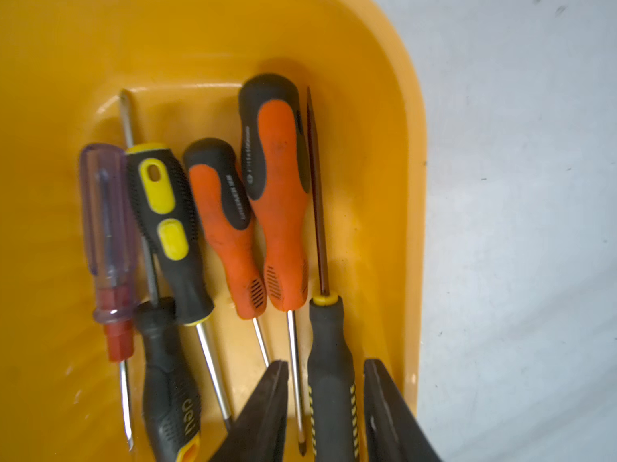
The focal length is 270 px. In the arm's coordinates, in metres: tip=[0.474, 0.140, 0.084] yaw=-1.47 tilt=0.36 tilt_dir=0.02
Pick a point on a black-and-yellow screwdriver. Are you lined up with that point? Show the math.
Black-and-yellow screwdriver: at (331, 356)
Going straight down, the gripper lands at: (324, 321)
Error right in the image ≈ 0.003 m
Error up in the image ≈ -0.016 m
Image right, in the arm's axes = (cos(yaw), sin(yaw)) = (cos(-1.47), sin(-1.47)) = (0.101, -0.995)
Image up, in the arm's axes = (-sin(yaw), cos(yaw)) = (0.995, 0.101)
Move = error right × image right + error up × image up = 0.003 × (0.101, -0.995) + (-0.016) × (0.995, 0.101) = (-0.016, -0.005) m
Goal = tip + move = (0.474, 0.140) + (-0.016, -0.005) = (0.458, 0.135) m
Distance to move = √((-0.016)² + (-0.005)²) = 0.017 m
Lined up (within 0.02 m)? 0.017 < 0.02, so yes
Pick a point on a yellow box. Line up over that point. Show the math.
Yellow box: at (409, 148)
Going straight down, the gripper lands at: (324, 321)
Error right in the image ≈ 0.024 m
Error up in the image ≈ 0.073 m
Image right, in the arm's axes = (cos(yaw), sin(yaw)) = (cos(-1.47), sin(-1.47)) = (0.101, -0.995)
Image up, in the arm's axes = (-sin(yaw), cos(yaw)) = (0.995, 0.101)
Move = error right × image right + error up × image up = 0.024 × (0.101, -0.995) + 0.073 × (0.995, 0.101) = (0.075, -0.017) m
Goal = tip + move = (0.474, 0.140) + (0.075, -0.017) = (0.549, 0.123) m
Distance to move = √(0.075² + (-0.017)²) = 0.077 m
Lined up already (within 0.02 m)? 0.077 ≥ 0.02, so no
